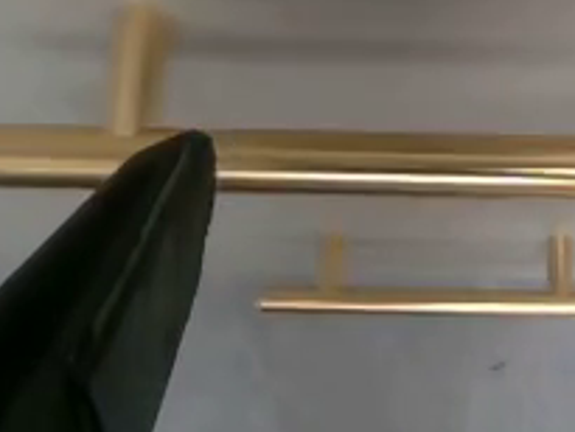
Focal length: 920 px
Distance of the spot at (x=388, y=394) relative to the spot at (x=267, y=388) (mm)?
74 millimeters.

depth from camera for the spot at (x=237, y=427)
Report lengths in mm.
582 millimeters.

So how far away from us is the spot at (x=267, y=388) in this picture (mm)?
583 millimeters.

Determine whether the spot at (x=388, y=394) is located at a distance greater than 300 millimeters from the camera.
Yes.

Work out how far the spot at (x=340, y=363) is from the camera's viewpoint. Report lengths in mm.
577 millimeters.

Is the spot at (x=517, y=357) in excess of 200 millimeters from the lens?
Yes.

